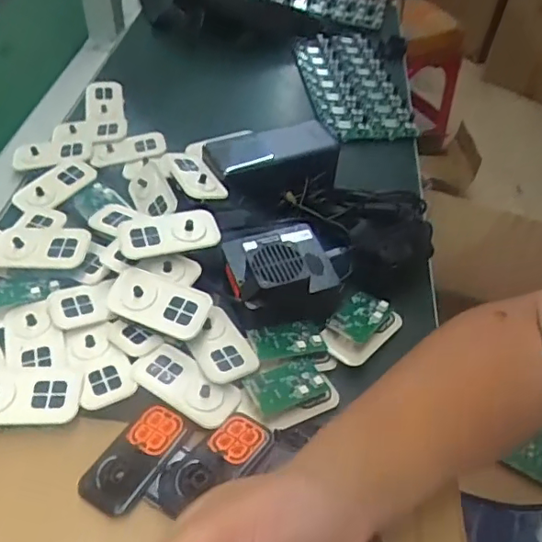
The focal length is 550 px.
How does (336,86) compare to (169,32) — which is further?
(169,32)

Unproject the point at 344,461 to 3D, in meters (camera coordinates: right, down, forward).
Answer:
(0.036, 0.093, 0.270)

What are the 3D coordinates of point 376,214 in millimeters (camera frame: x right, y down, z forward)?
(99, -53, 518)

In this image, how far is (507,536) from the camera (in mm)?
478

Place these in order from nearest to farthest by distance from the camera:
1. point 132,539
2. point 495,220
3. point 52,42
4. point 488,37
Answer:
point 132,539, point 52,42, point 495,220, point 488,37

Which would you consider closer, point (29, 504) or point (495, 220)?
point (29, 504)

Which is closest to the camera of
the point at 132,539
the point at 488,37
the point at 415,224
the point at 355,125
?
the point at 132,539

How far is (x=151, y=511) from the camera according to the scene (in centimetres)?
33.1

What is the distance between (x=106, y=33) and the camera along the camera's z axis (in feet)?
2.542

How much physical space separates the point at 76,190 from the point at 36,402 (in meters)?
0.228

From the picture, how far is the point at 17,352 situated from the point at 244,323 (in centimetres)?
16.5

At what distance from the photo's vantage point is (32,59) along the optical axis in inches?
34.41

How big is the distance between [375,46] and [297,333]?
1.624 feet

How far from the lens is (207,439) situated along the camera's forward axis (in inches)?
14.14

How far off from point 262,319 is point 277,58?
48.8cm

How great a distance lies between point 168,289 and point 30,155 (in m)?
0.248

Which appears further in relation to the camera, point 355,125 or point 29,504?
point 355,125

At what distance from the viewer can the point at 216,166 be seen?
509 mm

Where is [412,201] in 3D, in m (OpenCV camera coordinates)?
(0.136, -0.066, 0.528)

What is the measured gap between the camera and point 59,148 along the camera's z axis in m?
0.561

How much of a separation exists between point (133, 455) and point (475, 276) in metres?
0.787

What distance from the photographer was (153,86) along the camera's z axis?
0.852 m

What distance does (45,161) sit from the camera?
0.551 meters
